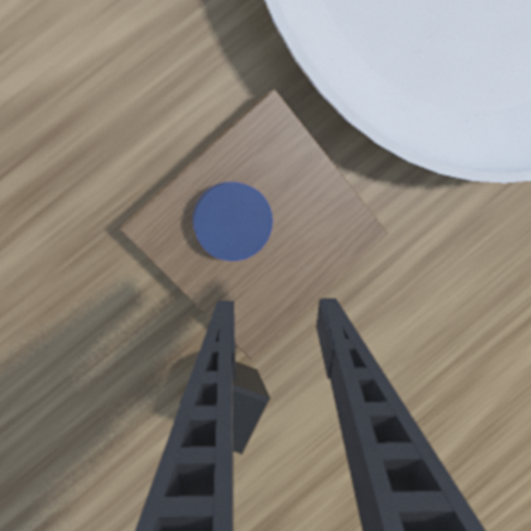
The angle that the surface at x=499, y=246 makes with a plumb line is 90°.
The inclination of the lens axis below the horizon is 69°.
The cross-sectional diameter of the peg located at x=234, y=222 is 0.03m.
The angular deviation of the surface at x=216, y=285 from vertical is 90°.
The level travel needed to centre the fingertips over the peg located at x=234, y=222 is 0.02m.
